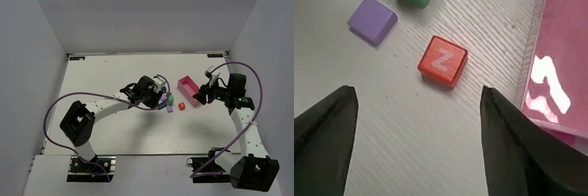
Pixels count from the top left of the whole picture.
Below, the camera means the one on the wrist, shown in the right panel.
What's the z-distance of the red cube @ 443,61 from the camera?
(A) 6.7 inches
(B) 12.7 inches
Answer: (B) 12.7 inches
Does the red cube @ 443,61 measure less than 0.64 inches from side to side?
(A) Yes
(B) No
Answer: (B) No
